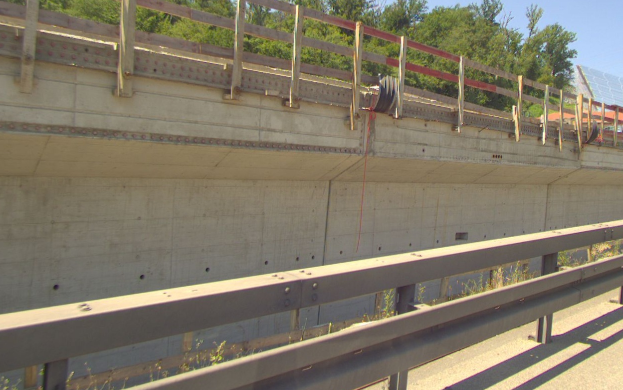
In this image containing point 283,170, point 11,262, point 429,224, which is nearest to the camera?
point 11,262

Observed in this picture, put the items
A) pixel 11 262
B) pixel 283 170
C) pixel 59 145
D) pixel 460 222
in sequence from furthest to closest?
pixel 460 222 > pixel 283 170 > pixel 11 262 > pixel 59 145

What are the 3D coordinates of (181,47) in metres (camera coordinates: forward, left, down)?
(7.03, 1.83, -2.01)

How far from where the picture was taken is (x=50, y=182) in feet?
23.5

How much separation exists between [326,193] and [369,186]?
4.28 ft

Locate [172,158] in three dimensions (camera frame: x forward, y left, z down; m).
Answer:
(7.57, 2.08, -0.53)

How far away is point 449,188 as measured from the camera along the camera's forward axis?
12983mm

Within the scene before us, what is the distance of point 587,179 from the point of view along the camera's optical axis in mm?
18088

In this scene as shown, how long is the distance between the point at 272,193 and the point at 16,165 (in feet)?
13.8

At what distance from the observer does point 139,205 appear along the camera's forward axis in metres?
7.98

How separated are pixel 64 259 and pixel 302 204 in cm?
429

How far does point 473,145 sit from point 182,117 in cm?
739

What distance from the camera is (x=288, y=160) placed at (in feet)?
28.8

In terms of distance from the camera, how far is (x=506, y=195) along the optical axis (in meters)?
14.9

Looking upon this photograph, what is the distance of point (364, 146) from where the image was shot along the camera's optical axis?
31.2 feet

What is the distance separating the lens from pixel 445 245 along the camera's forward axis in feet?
42.8

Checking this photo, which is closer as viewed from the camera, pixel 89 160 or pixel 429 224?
pixel 89 160

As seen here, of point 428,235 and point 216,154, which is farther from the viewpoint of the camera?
point 428,235

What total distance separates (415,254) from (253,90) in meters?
6.41

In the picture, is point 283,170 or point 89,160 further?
point 283,170

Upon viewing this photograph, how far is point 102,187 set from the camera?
7.60 metres

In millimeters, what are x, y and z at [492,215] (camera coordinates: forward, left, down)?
(14382, -5338, 583)

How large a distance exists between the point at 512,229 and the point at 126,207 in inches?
462
